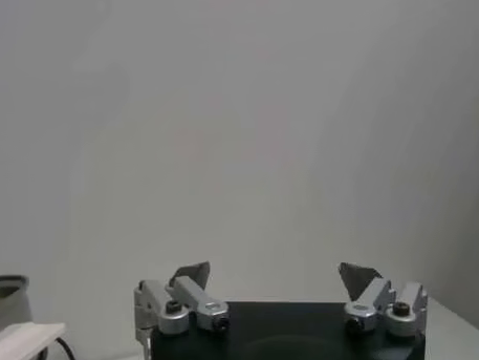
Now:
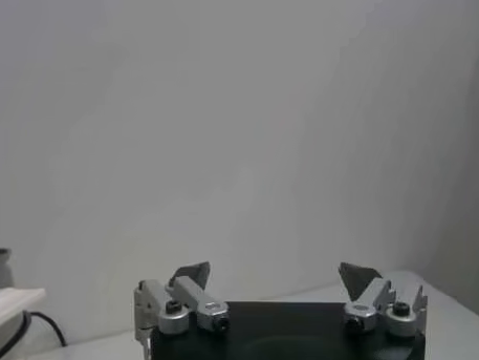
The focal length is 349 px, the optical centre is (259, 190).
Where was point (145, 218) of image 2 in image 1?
[158, 239]
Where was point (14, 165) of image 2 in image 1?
[29, 184]
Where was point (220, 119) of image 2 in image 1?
[235, 139]
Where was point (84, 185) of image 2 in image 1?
[98, 204]
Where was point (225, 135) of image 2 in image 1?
[240, 156]
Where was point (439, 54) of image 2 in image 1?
[455, 74]
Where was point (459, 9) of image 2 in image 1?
[475, 30]
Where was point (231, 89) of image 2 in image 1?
[246, 110]
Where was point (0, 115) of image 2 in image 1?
[16, 135]
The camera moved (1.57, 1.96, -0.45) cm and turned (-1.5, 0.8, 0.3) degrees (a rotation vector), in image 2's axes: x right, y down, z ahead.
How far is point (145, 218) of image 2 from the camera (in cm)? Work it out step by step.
Same point in image 1: (158, 239)
Lens distortion: small
With the camera's turn undone = (158, 239) rotated by (1.5, -0.8, -0.3) degrees = (153, 230)
Parallax in y = 230 − 218 = 12 px
Pixels from centre = 230 − 190 = 40 px
Depth = (focal length × move down − pixels from centre × move ahead) ÷ parallax = (349 × 1.96 − 40 × (-0.45)) ÷ 12 = (684.04 − (-18)) ÷ 12 = 702.04 ÷ 12 = 58.5 cm
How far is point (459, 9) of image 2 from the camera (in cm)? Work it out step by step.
Same point in image 1: (475, 30)
Lens distortion: small
With the camera's turn undone = (475, 30) rotated by (1.5, -0.8, -0.3) degrees = (470, 19)
Parallax in x = 470 − 459 = 11 px
Pixels from centre = 470 − 259 = 211 px
Depth = (focal length × move right − pixels from centre × move ahead) ÷ parallax = (349 × 1.57 − 211 × (-0.45)) ÷ 11 = (547.93 − (-94.95)) ÷ 11 = 642.88 ÷ 11 = 58.4 cm
